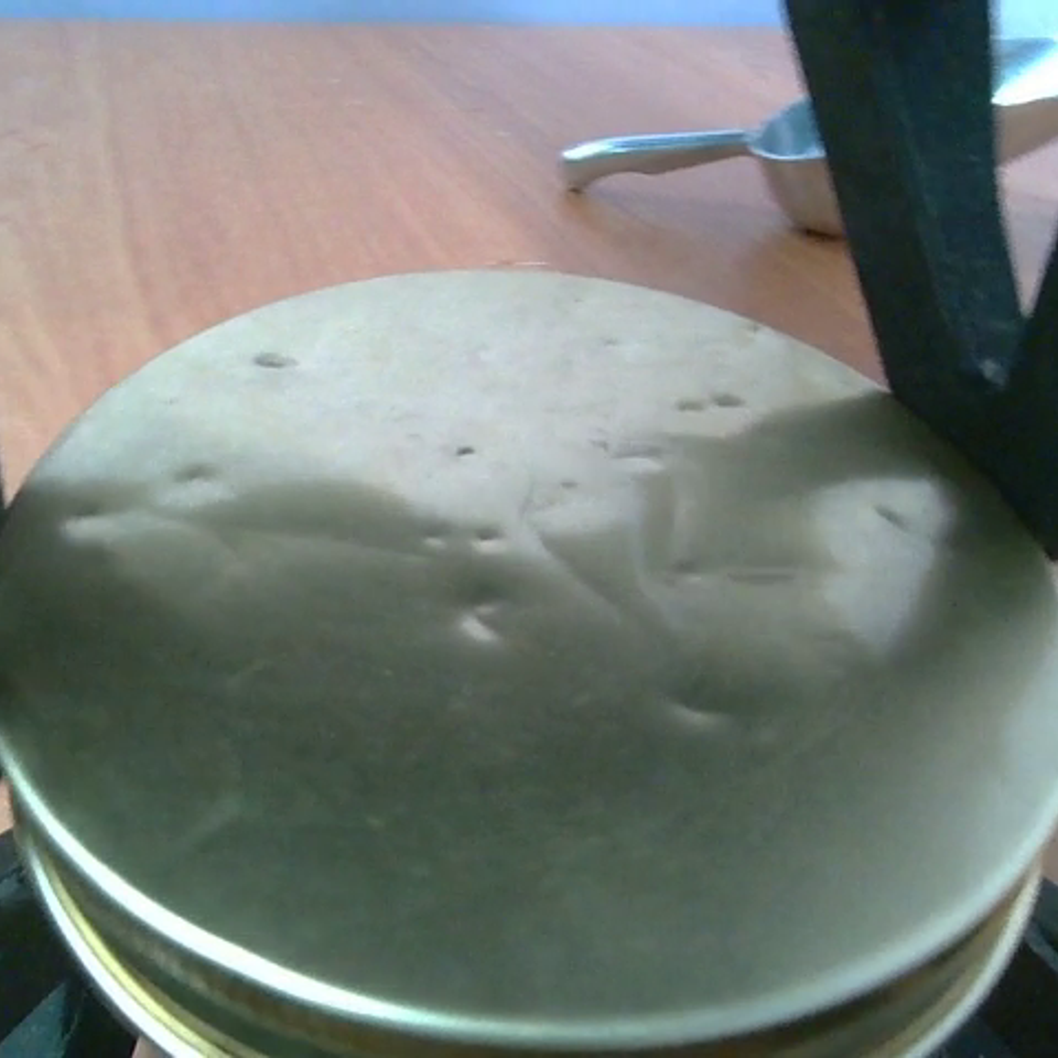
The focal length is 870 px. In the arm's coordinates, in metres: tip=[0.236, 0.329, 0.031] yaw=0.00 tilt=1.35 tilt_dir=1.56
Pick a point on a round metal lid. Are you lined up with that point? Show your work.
Round metal lid: pixel (514, 660)
Where the gripper would land if it went straight down: (517, 833)
Gap right in the picture ≈ -0.002 m
Gap up in the picture ≈ -0.013 m, ignoring height (the point only appears above the landing spot because of the viewpoint)
Picture right, in the arm's axes = (cos(yaw), sin(yaw)) = (cos(0.00), sin(0.00)) = (1.000, 0.000)
Picture up, in the arm's axes = (-sin(yaw), cos(yaw)) = (0.000, 1.000)
Move = gap right · picture right + gap up · picture up = -0.002 · (1.000, 0.000) + (-0.013) · (0.000, 1.000) = (-0.002, -0.013) m
Target = tip + move = (0.236, 0.329) + (-0.002, -0.013) = (0.234, 0.316) m
Distance to move = √((-0.002)² + (-0.013)²) = 0.013 m
Lined up (within 0.02 m)? 0.013 < 0.02, so yes
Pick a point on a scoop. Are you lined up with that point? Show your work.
Scoop: pixel (1048, 87)
Where the gripper would land if it went straight down: (517, 833)
Gap right in the picture ≈ 0.148 m
Gap up in the picture ≈ 0.220 m
Picture right, in the arm's axes = (cos(yaw), sin(yaw)) = (cos(0.00), sin(0.00)) = (1.000, 0.000)
Picture up, in the arm's axes = (-sin(yaw), cos(yaw)) = (0.000, 1.000)
Move = gap right · picture right + gap up · picture up = 0.148 · (1.000, 0.000) + 0.220 · (0.000, 1.000) = (0.148, 0.220) m
Target = tip + move = (0.236, 0.329) + (0.148, 0.220) = (0.384, 0.549) m
Distance to move = √(0.148² + 0.220²) = 0.265 m
Lined up (within 0.02 m)? 0.265 ≥ 0.02, so no
